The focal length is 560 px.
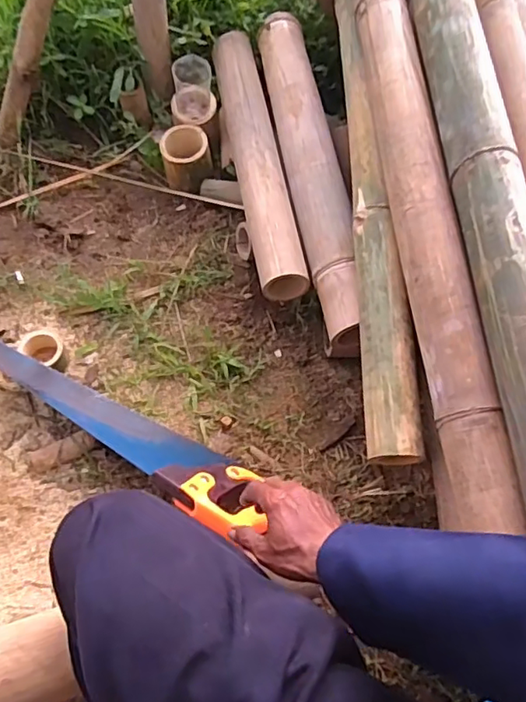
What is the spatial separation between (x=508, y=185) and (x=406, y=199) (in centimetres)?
11.3

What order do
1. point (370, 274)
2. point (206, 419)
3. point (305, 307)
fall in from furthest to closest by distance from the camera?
point (305, 307) > point (206, 419) > point (370, 274)

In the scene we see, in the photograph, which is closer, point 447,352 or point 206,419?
point 447,352

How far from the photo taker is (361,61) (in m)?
0.802

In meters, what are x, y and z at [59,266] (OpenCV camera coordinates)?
(-0.329, -0.137, 0.901)

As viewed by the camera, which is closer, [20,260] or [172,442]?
[172,442]

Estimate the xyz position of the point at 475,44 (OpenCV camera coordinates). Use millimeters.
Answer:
(262, -378, 688)

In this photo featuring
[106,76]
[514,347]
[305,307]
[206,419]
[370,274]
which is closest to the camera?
[514,347]

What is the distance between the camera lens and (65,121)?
1025mm

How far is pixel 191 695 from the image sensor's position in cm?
41.3

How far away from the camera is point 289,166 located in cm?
88.5

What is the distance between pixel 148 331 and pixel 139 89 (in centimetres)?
46.1

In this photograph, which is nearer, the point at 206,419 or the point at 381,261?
the point at 381,261

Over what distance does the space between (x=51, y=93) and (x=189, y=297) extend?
463 mm

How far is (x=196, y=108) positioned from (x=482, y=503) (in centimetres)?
76.0

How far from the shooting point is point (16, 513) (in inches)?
27.77

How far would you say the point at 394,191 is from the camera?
2.244 feet

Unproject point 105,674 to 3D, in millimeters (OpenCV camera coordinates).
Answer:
(-130, 266, 458)

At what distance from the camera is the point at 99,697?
0.471 meters

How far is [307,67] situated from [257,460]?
64.6cm

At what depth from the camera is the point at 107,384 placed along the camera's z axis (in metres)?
0.806

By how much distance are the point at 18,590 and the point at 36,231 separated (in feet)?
1.837

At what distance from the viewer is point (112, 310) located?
0.858 metres
